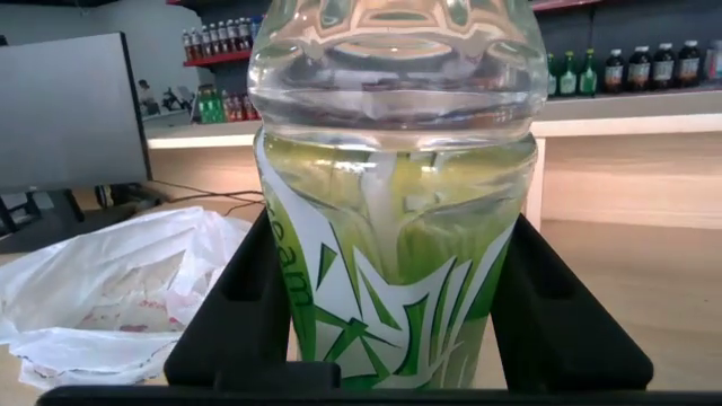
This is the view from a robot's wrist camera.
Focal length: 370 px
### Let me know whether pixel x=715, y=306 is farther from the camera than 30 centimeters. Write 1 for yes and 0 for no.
1

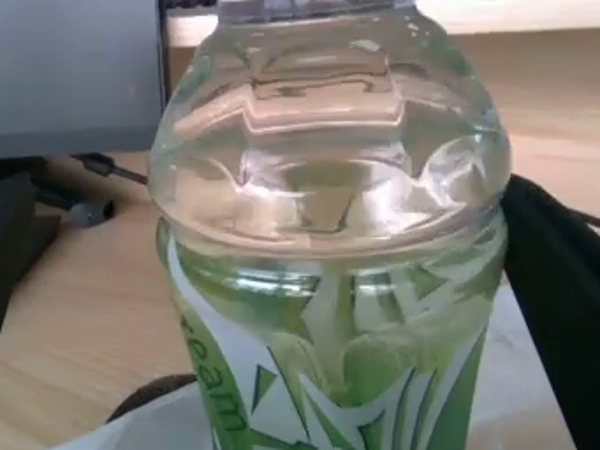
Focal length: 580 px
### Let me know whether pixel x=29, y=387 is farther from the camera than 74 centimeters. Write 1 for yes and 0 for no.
0

